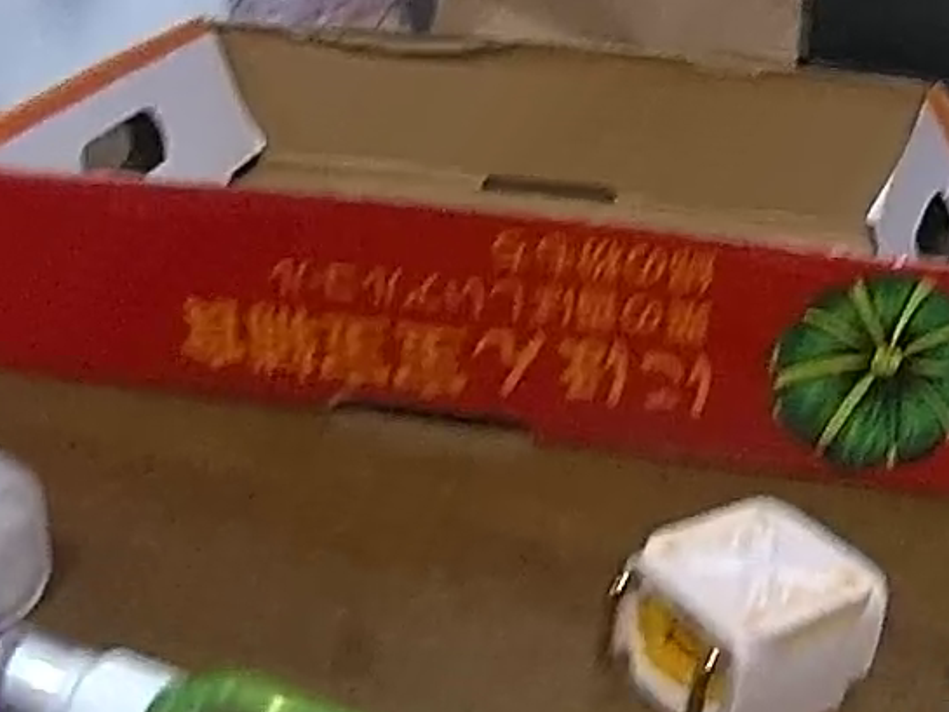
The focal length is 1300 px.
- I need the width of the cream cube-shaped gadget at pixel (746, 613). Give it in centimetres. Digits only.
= 5.4
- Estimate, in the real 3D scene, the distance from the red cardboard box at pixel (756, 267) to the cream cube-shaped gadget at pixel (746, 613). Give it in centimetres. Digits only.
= 11.4
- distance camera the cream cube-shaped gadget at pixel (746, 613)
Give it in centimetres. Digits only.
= 25.3
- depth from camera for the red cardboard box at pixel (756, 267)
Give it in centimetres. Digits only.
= 33.3
